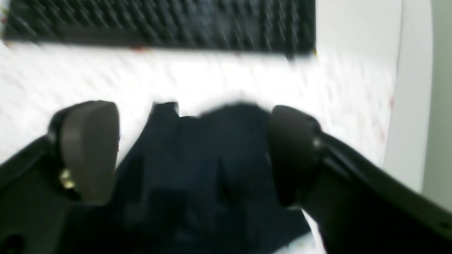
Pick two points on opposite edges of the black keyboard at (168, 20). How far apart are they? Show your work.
True size ≈ 41.6 cm
Edges: (7, 20), (315, 20)
Size in the image = 315 - 7 = 308 px
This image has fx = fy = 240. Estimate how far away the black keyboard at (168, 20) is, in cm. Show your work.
Depth = focal length × true size / size in the image = 240 × 41.6 / 308 = 32.4 cm
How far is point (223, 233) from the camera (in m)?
0.28
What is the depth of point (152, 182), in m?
0.29
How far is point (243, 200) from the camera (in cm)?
28.8
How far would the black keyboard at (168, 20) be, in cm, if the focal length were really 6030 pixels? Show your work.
Depth = focal length × true size / size in the image = 6030 × 41.6 / 308 = 814.4 cm
